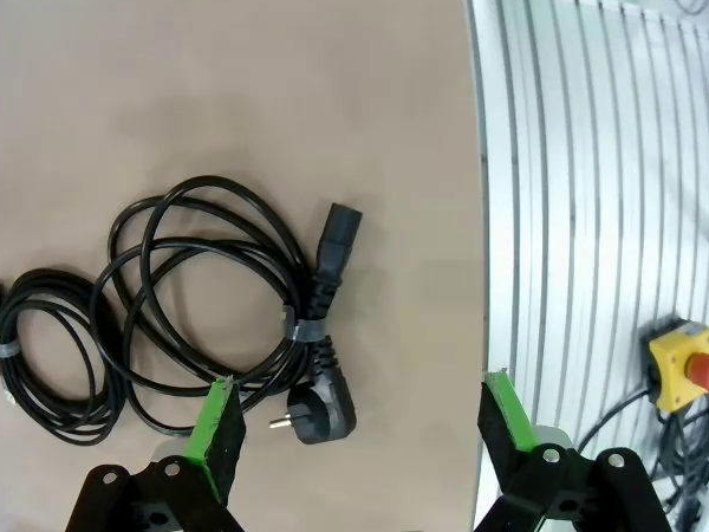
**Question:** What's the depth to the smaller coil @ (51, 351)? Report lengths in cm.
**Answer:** I'd estimate 25.2 centimeters.

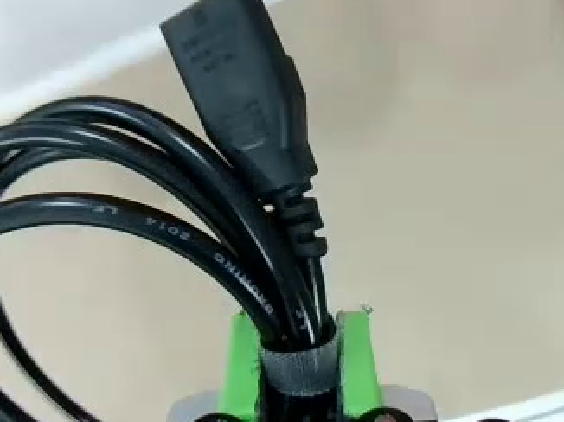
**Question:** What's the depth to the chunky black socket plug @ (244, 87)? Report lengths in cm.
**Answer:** I'd estimate 12.0 centimeters.

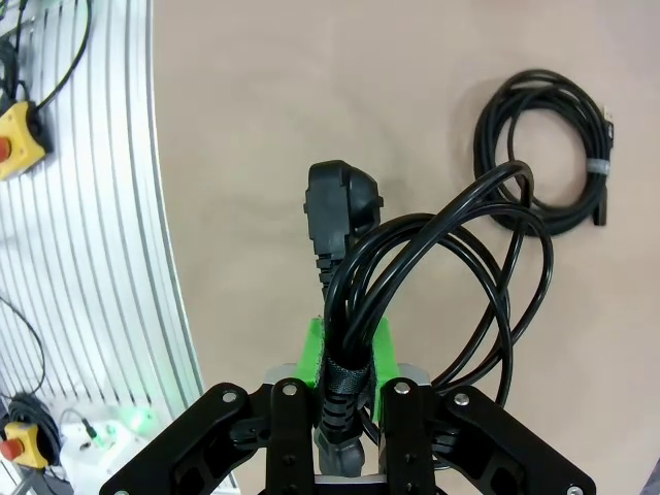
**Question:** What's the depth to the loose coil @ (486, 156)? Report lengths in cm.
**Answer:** I'd estimate 23.5 centimeters.

